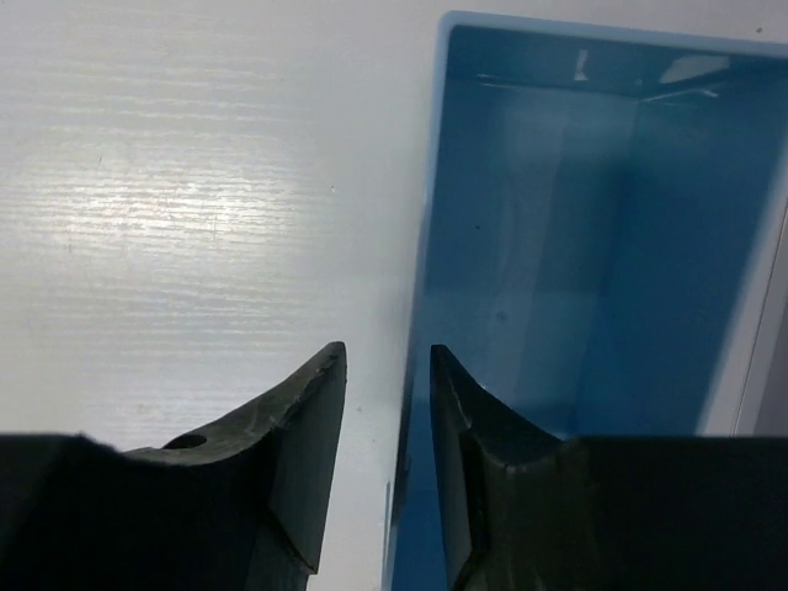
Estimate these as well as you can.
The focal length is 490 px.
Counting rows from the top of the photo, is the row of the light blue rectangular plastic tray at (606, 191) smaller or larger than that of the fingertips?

smaller

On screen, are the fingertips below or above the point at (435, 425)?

above

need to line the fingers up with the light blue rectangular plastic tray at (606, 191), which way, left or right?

right

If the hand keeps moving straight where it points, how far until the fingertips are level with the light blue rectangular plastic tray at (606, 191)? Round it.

5 centimetres

